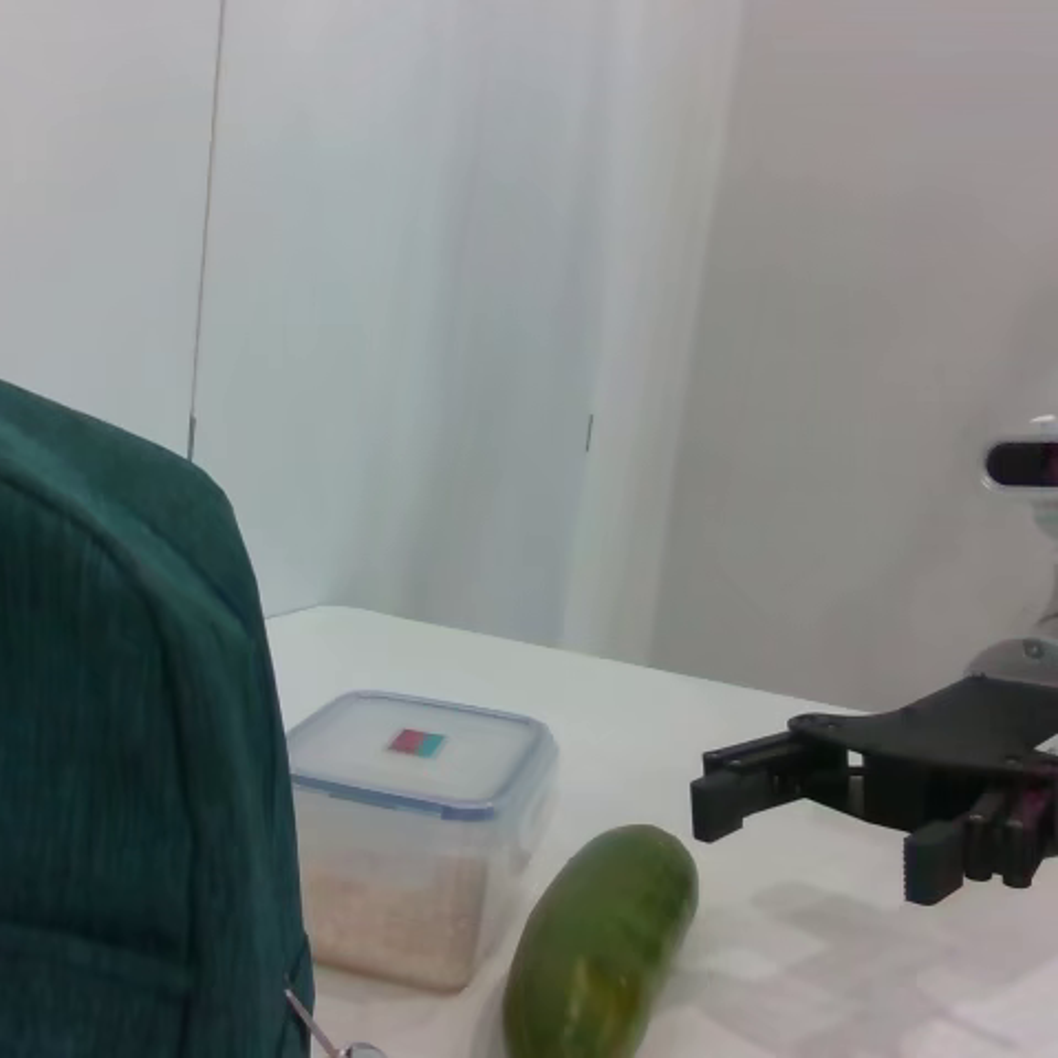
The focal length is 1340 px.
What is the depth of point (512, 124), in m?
1.136
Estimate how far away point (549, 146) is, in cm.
120.4
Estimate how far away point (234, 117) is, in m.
0.809
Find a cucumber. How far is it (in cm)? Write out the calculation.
Position in the image: (600, 942)
Opposite edges: (530, 920), (664, 976)
Size in the image = √((664 − 530)² + (976 − 920)²) = 145 px
True size ≈ 4.6 cm
Depth = focal length × true size ÷ size in the image = 1340 × 4.6 ÷ 145 = 42.5 cm
